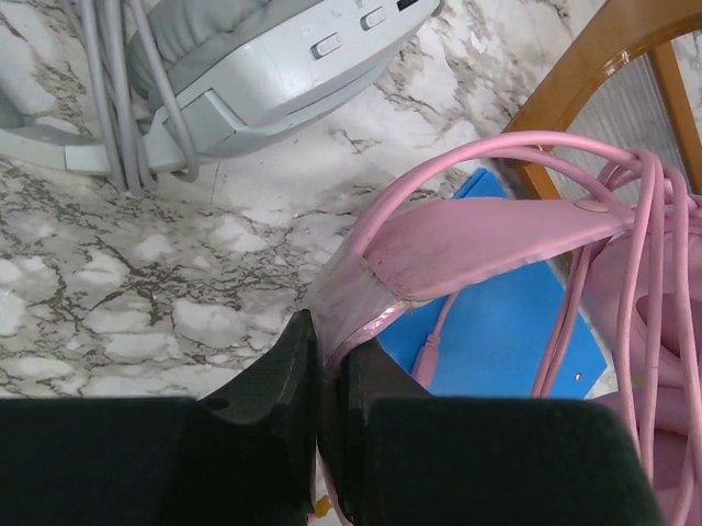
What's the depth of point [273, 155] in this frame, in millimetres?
Depth: 227 millimetres.
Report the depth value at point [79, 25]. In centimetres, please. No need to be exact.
I'd say 17 centimetres.
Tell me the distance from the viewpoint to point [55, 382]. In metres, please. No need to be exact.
Approximately 0.20 metres.
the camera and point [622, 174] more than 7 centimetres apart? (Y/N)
Y.
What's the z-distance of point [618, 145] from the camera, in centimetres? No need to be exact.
36 centimetres, roughly.
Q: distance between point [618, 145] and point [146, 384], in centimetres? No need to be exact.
I'd say 40 centimetres.
